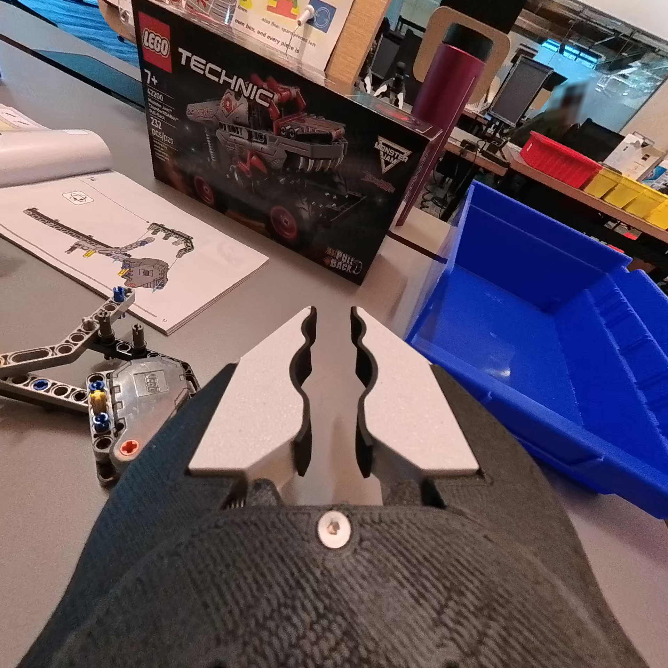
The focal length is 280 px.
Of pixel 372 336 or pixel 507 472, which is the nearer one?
pixel 507 472

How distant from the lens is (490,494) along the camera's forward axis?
5.9 centimetres

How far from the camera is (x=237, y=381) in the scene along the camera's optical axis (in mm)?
86

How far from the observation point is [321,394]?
0.653ft

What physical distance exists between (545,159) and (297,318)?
1.692 m

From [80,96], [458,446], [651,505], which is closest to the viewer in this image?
[458,446]

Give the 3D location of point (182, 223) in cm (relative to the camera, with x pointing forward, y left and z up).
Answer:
(27.4, 14.8, 10.8)

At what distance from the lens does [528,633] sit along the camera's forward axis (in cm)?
3.9

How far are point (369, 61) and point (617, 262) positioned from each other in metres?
2.264

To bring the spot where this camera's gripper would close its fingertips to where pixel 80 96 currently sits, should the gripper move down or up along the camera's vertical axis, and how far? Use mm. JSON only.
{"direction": "up", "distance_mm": 316}

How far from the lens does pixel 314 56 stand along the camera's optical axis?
1.009 ft

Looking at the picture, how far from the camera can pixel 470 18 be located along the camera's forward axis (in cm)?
106.3

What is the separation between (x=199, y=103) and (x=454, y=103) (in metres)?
0.286

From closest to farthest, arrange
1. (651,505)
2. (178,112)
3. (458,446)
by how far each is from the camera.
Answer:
(458,446), (651,505), (178,112)

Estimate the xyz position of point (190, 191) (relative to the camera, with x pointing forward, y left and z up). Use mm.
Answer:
(308, 158, 157)

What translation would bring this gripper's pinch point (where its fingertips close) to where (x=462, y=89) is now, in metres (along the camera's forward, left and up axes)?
(0.173, -0.150, 0.270)

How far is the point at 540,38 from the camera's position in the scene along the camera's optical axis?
4.550m

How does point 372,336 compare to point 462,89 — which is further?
point 462,89

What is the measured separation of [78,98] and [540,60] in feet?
23.293

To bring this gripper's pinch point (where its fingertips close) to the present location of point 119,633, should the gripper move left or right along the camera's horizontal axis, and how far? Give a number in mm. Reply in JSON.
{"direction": "left", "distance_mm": 30}

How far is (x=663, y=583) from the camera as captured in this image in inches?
7.35

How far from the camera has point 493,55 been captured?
1111 millimetres

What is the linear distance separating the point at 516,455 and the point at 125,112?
1.952ft

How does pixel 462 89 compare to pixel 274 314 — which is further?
pixel 462 89

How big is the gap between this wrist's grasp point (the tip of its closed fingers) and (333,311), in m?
0.109

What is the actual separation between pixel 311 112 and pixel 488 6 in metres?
1.445

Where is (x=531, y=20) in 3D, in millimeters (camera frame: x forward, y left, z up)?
(4490, -3163, 5031)
